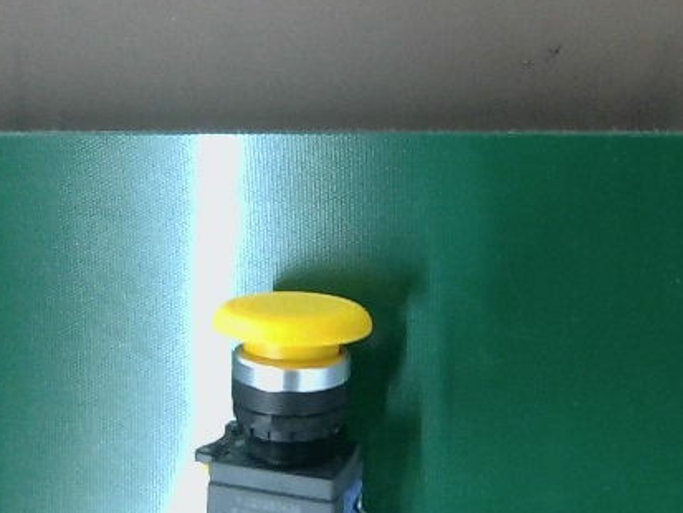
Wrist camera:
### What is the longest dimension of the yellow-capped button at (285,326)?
Approx. 1.5in

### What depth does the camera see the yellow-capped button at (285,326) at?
Approx. 6.9in

